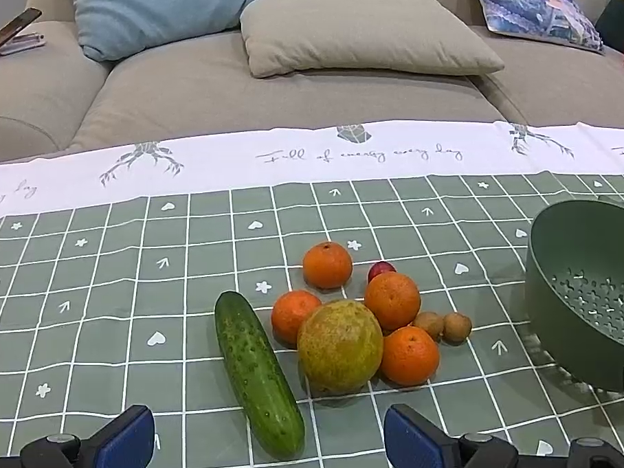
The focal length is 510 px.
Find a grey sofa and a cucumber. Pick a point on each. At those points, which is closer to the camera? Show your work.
Grey sofa: at (312, 104), depth ~ 75.6 cm
Cucumber: at (258, 373), depth ~ 35.7 cm
Compare the depths: 35.7 < 75.6
Answer: cucumber
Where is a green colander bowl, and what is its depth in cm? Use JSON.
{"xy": [620, 294], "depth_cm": 43.2}
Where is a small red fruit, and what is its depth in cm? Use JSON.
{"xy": [381, 269], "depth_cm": 44.6}
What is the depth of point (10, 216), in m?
0.583
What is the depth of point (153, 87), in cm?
84.3
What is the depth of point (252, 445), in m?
0.354
